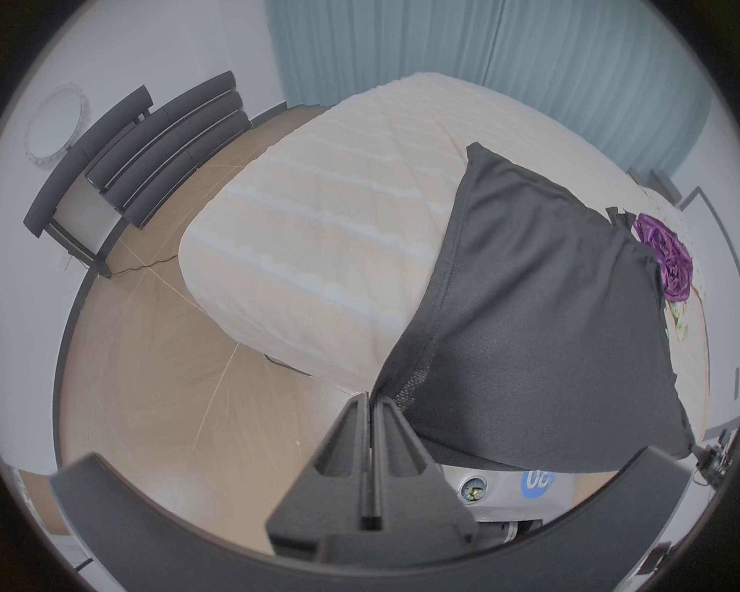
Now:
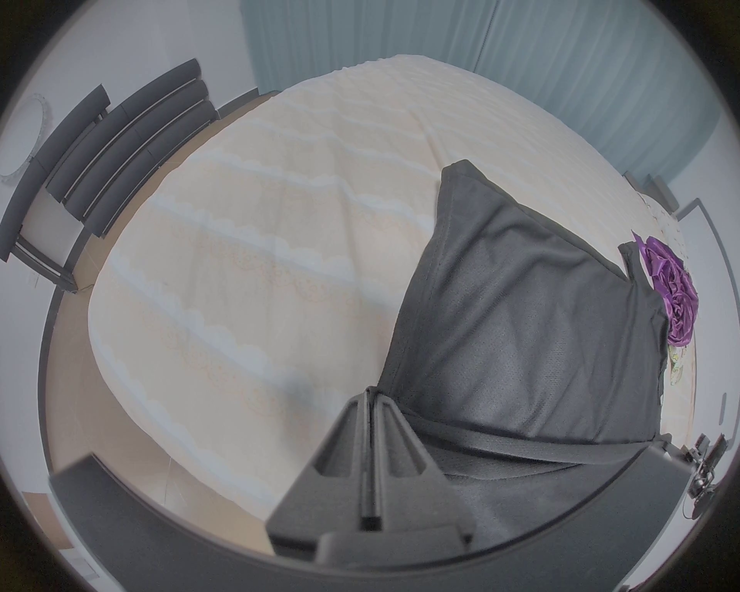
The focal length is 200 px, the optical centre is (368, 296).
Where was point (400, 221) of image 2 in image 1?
[441, 178]
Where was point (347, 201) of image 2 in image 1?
[409, 168]
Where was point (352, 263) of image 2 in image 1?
[419, 193]
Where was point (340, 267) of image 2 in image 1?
[413, 194]
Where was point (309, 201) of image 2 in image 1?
[387, 166]
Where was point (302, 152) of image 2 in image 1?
[373, 142]
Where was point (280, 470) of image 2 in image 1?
[387, 290]
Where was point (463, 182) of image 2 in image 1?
[475, 158]
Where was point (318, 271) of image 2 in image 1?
[401, 195]
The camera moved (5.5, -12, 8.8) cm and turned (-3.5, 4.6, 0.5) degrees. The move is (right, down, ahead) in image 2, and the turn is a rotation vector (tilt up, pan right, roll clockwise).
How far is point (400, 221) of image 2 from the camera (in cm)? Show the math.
Match in image 1: (441, 178)
Lens distortion: too large to triangulate
Depth ~ 15.6 cm
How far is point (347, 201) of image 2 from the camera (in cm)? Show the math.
Match in image 1: (409, 168)
Lens distortion: too large to triangulate
Depth ~ 15.8 cm
